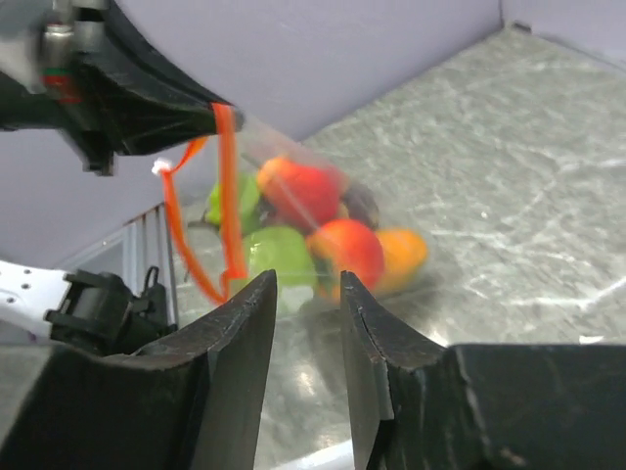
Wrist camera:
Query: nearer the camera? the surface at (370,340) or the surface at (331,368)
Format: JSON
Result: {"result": "surface at (370,340)"}
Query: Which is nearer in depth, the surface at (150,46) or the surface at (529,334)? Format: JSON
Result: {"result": "surface at (150,46)"}
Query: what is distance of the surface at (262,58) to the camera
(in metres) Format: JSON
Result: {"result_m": 0.611}
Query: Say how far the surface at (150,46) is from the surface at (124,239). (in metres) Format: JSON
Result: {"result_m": 0.565}
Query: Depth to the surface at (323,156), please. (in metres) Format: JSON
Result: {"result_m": 0.652}
